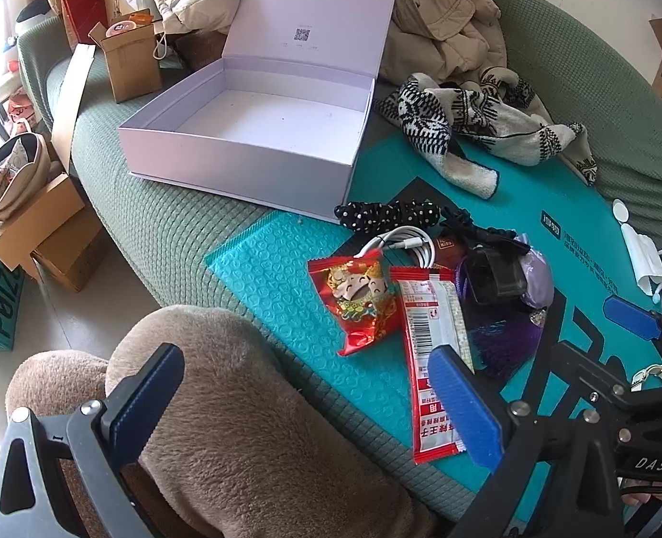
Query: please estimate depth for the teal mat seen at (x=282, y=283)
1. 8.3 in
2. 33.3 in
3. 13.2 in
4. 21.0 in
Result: 1. 8.3 in
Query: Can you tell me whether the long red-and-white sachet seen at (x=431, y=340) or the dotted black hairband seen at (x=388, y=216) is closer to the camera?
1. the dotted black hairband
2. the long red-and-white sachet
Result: 2. the long red-and-white sachet
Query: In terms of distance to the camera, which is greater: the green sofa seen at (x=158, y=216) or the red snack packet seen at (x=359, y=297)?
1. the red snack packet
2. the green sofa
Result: 2. the green sofa
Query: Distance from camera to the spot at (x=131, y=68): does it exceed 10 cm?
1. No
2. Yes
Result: 2. Yes
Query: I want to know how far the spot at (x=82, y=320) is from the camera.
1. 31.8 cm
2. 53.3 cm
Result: 2. 53.3 cm
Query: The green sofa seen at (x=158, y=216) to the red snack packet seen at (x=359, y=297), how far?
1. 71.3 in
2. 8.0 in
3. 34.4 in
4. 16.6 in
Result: 2. 8.0 in
